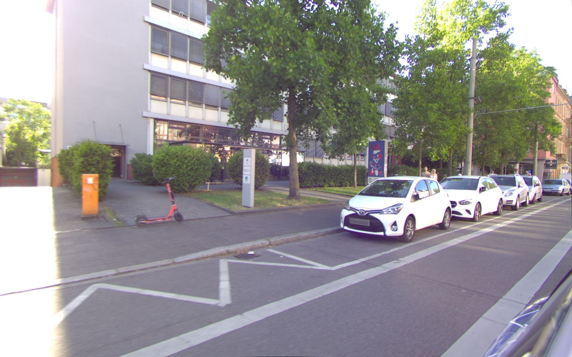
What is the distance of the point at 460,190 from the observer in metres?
10.5

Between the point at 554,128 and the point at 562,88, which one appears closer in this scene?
the point at 554,128

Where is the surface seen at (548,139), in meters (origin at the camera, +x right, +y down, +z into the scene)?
(31.69, -4.09, 35.21)

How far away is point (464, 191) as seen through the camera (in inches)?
408

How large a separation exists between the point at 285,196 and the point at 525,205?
1235cm

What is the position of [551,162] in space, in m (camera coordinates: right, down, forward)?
(38.63, -1.71, 42.34)

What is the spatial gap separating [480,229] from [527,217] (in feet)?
13.6

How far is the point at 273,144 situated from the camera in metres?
26.0

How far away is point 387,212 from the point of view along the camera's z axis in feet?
22.6

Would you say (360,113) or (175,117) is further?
(175,117)

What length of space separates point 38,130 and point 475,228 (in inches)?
2097

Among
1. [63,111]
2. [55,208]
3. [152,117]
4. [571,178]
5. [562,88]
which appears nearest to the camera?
[55,208]

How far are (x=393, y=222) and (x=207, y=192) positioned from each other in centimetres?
961

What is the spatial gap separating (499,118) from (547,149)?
23252mm

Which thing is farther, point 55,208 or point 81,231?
point 55,208

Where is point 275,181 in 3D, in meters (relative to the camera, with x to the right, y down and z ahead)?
(-0.62, 0.49, 25.31)

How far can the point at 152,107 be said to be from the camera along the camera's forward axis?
72.1 ft

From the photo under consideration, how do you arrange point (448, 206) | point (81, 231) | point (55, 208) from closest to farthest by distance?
point (81, 231)
point (448, 206)
point (55, 208)

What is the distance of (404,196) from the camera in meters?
7.17

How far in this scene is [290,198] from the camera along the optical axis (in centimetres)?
1234

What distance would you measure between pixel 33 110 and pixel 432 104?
48627 mm

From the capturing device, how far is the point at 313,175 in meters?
19.2

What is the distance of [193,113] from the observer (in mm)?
23995
